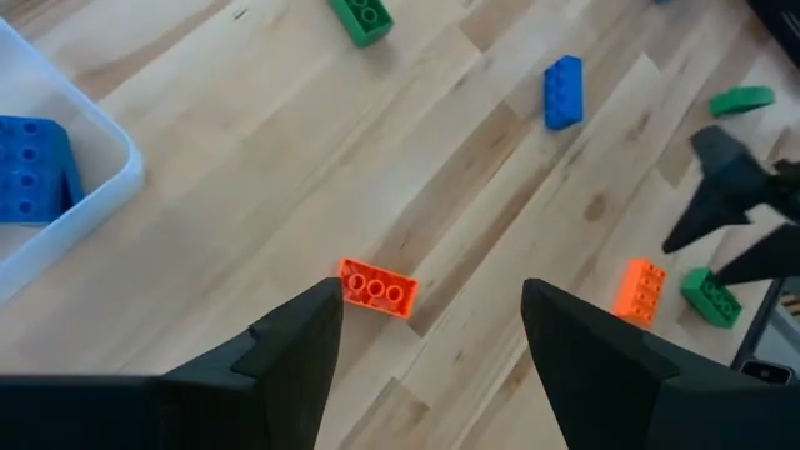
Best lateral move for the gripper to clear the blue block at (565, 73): left.
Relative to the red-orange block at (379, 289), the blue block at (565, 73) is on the right in the image.
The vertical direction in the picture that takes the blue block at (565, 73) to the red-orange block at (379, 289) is down.
